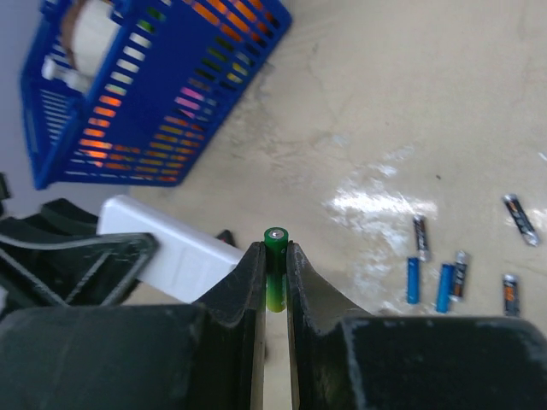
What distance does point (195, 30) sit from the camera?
0.39 m

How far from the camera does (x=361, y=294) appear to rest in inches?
13.66

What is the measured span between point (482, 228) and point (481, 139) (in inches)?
3.10

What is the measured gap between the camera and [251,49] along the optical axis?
455 mm

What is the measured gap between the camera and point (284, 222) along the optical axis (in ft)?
1.39

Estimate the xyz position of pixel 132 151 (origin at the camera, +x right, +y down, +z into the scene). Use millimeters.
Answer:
(-206, -82, 465)

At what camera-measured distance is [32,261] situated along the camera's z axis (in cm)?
23.2

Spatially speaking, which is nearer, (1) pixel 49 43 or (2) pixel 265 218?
(2) pixel 265 218

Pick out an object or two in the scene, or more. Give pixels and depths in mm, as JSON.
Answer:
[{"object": "green battery", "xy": [274, 247], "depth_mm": 134}]

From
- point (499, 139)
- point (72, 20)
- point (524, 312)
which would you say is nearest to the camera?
point (524, 312)

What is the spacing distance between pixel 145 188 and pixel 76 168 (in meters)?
0.22

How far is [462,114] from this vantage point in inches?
12.07

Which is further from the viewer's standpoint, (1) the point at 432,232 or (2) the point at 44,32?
(2) the point at 44,32

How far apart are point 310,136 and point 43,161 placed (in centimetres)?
36.4

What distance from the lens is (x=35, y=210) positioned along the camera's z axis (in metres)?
0.60

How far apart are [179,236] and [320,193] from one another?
0.698 ft

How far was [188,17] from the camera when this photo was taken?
37.0cm

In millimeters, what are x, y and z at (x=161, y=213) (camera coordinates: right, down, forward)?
(-82, 3, 230)
